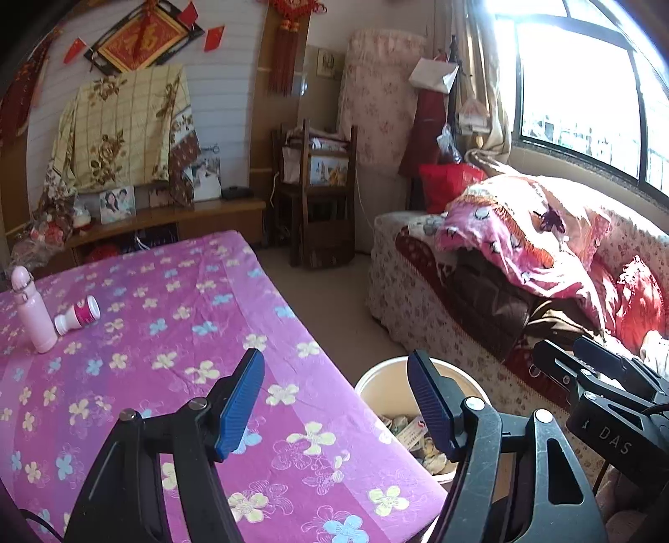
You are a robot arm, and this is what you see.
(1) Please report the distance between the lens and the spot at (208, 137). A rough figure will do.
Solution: That's 133 centimeters.
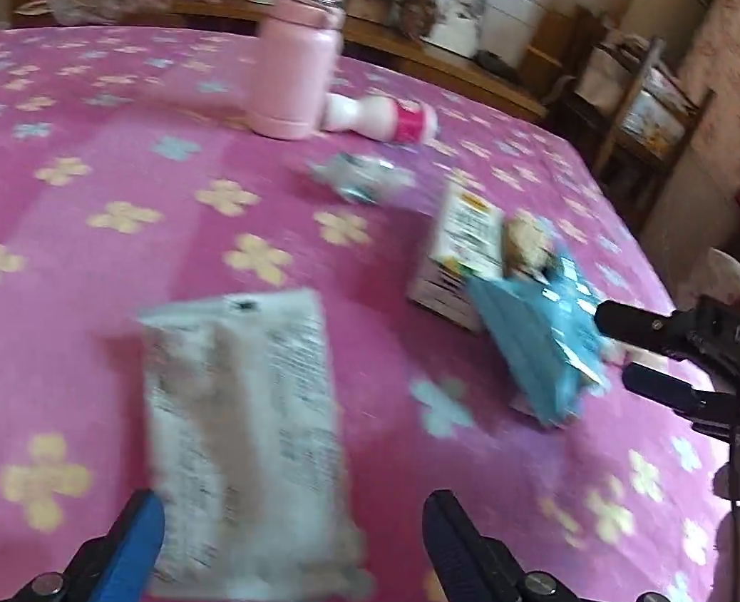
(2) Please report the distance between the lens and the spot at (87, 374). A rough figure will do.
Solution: That's 16 centimeters.
